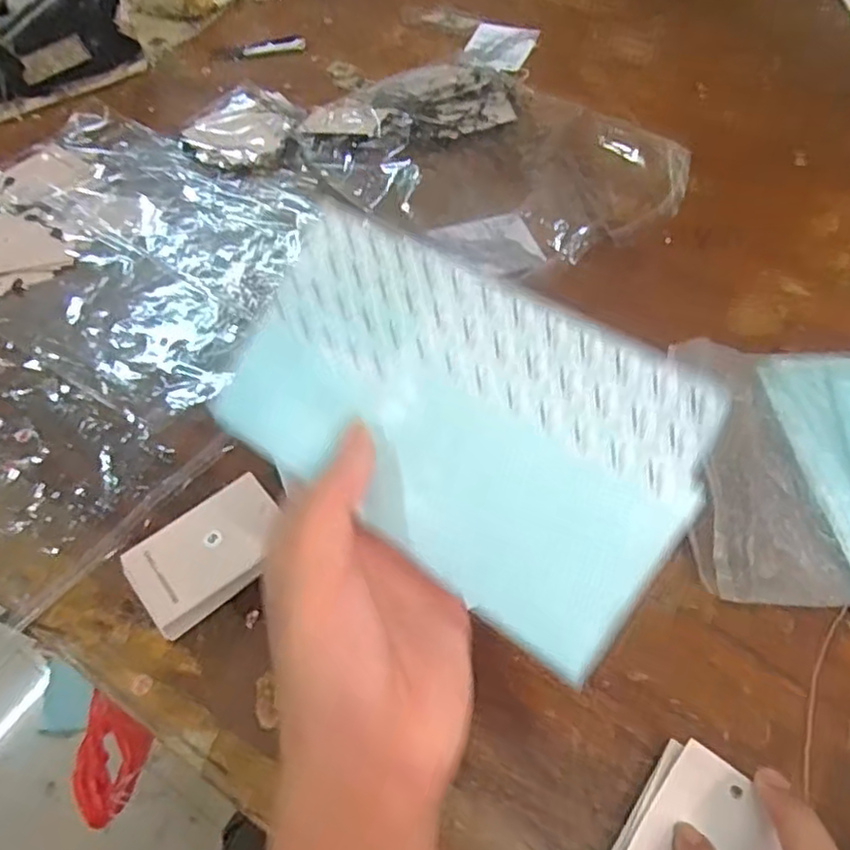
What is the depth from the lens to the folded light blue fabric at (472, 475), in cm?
21.8
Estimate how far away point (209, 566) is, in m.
0.347
